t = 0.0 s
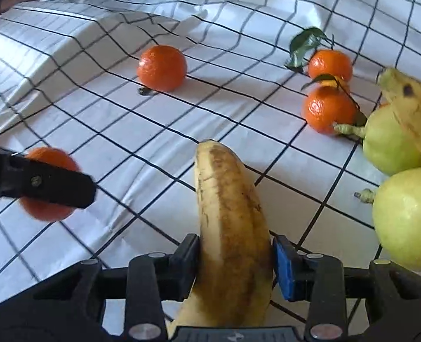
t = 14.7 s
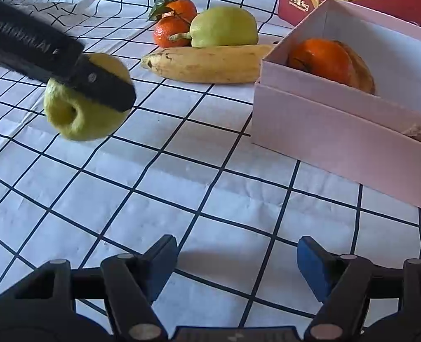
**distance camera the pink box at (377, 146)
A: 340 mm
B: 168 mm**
B

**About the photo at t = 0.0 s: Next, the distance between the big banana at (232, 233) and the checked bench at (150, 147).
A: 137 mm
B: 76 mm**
A

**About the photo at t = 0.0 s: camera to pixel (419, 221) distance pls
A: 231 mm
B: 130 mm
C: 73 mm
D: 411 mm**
B

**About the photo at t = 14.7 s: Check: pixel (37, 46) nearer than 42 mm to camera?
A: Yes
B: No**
B

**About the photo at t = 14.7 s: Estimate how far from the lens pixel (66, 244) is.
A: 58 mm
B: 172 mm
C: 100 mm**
B

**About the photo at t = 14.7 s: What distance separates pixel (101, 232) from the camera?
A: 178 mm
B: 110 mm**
A

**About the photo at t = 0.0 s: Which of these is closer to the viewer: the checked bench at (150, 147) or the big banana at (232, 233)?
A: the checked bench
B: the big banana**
B

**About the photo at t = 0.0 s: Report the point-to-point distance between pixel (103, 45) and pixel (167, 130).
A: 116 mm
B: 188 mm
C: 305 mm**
B

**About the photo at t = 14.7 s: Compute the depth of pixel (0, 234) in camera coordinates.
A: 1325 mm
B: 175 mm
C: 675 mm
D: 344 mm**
B

